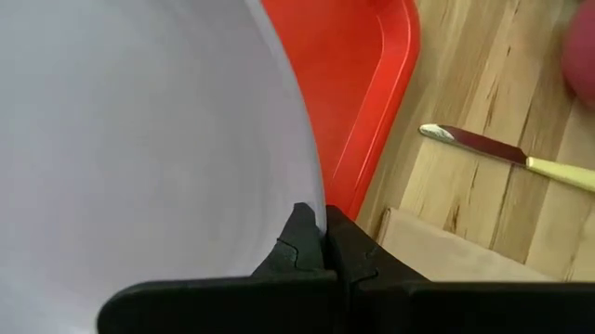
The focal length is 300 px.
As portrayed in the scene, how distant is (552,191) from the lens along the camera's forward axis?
0.904ft

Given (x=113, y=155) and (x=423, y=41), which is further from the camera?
(x=423, y=41)

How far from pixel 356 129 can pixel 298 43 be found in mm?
82

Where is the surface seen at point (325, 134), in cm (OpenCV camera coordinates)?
(2.0, -2.7, 23.6)

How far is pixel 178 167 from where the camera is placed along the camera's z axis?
14.1 cm

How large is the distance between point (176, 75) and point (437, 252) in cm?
22.8

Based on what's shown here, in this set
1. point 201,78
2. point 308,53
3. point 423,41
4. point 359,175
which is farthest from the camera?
point 423,41

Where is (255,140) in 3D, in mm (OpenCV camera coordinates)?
(-18, -12, 120)

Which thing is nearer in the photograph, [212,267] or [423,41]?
[212,267]

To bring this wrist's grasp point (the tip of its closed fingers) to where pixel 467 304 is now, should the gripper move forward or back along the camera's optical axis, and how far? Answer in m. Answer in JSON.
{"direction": "back", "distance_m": 0.075}

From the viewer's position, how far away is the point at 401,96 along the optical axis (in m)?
0.224

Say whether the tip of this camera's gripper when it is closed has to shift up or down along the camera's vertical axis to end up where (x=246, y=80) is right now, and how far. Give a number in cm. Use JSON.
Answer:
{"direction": "up", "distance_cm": 5.1}

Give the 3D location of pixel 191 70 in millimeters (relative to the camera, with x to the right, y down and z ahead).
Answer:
(-42, -38, 115)

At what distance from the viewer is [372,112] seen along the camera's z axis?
0.231m

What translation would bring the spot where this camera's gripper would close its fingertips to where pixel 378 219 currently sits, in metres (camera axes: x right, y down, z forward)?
(0.053, 0.021, 0.132)

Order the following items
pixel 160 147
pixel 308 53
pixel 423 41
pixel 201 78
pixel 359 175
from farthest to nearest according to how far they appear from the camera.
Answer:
pixel 423 41 > pixel 308 53 > pixel 359 175 > pixel 160 147 > pixel 201 78

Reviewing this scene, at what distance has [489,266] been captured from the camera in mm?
250

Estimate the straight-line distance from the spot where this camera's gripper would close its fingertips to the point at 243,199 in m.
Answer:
0.042

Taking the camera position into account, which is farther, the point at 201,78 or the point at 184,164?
the point at 184,164

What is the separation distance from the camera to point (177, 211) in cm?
14.9

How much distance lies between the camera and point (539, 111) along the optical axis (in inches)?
10.96

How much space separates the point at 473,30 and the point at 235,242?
279 millimetres

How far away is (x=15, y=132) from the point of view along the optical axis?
14.0cm

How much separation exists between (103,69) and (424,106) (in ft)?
0.755

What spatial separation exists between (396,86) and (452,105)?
0.072 metres

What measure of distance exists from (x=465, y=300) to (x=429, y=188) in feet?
0.772

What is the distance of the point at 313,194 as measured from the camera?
94mm
